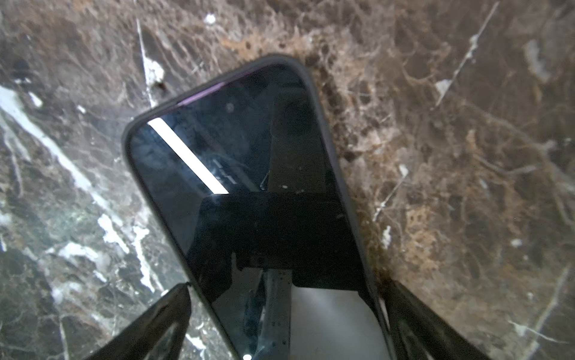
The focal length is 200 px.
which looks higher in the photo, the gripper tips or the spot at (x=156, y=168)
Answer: The spot at (x=156, y=168)
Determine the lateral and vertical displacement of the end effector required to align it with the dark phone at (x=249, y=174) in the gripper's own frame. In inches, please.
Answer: Left by 0.6 inches / up by 2.0 inches
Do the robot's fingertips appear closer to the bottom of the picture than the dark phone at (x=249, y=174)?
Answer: Yes
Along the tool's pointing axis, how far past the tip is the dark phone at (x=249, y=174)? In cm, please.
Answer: 1.6 centimeters
